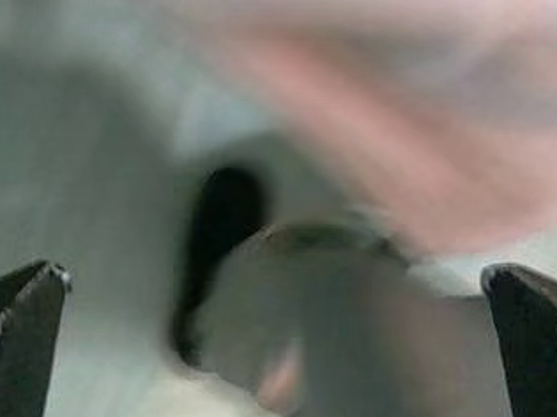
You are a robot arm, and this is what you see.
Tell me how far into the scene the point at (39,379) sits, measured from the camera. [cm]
About 9.9 cm.
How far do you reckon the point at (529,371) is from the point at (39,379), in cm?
About 6.8 cm apart.
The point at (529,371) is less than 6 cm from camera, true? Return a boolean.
False
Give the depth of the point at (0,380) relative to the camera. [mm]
Estimated at 80 mm.
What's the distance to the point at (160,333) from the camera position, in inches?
Looks like 24.5 in.
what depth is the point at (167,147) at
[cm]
59.7 cm from the camera.
